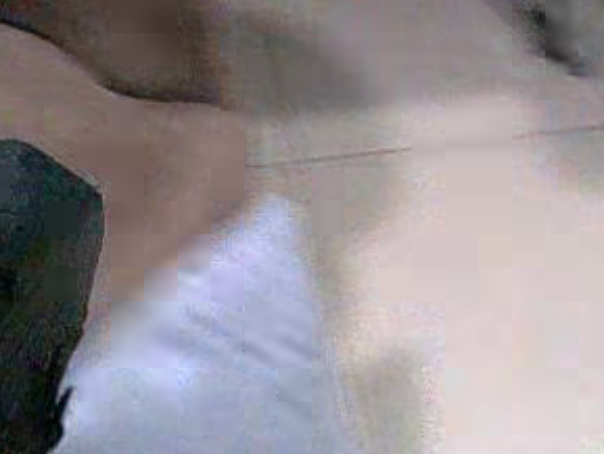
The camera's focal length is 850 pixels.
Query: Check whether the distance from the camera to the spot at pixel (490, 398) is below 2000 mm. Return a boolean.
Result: True
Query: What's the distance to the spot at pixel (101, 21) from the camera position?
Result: I'd say 72.6 cm.
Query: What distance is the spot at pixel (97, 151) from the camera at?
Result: The spot at pixel (97, 151) sits about 70.3 cm away.
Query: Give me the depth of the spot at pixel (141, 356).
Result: It's roughly 58.4 cm from the lens.
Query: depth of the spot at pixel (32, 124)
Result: Estimated at 72.4 cm.
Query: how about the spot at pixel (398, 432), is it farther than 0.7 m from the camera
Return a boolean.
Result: True
